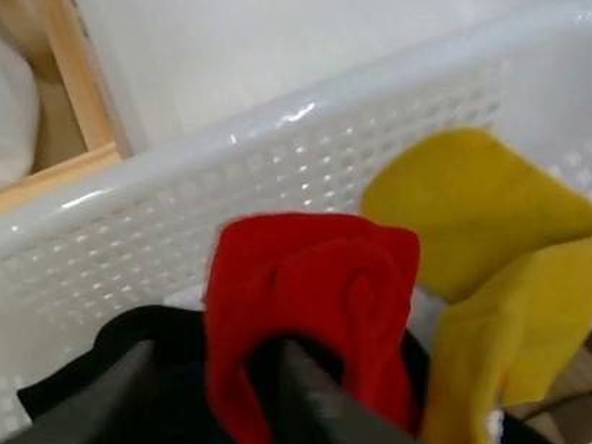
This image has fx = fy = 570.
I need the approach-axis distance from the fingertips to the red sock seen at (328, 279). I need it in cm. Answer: 1.8 centimeters
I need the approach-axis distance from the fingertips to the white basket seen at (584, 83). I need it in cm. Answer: 13.8 centimeters
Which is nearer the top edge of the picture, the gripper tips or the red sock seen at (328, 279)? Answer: the red sock seen at (328, 279)
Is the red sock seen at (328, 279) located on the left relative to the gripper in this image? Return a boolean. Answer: false
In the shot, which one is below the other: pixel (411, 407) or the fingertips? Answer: pixel (411, 407)
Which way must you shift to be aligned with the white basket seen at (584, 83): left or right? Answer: right
